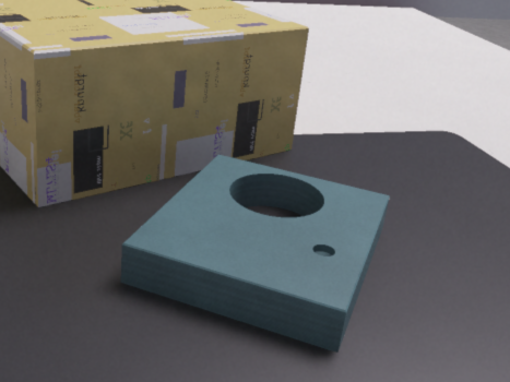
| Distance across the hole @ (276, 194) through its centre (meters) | 0.039 |
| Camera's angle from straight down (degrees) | 64 |
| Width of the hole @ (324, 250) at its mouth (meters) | 0.008 |
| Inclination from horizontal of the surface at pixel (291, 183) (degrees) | 89 |
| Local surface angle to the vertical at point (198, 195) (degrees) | 90 |
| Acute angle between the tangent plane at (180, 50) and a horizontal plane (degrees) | 90 |
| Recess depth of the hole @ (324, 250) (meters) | 0.003 |
